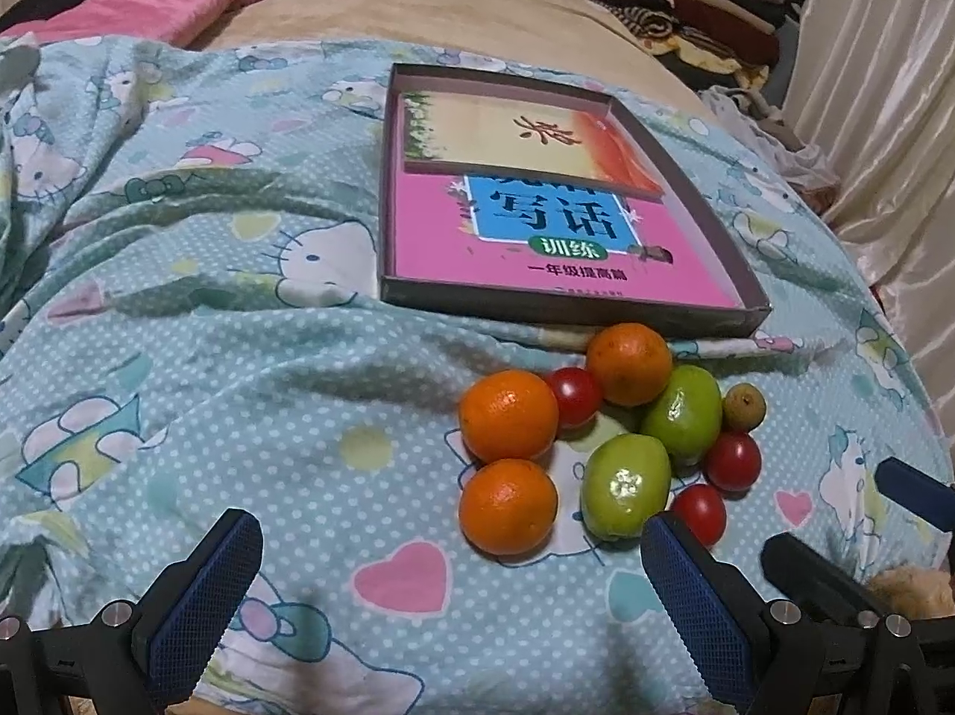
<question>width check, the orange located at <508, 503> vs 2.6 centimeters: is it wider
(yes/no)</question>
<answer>Yes</answer>
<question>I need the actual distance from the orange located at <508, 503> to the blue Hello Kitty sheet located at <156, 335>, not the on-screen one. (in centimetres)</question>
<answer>About 17.9 centimeters.</answer>
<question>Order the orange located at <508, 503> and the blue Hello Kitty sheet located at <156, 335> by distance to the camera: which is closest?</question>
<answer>The orange, by the look of it.</answer>
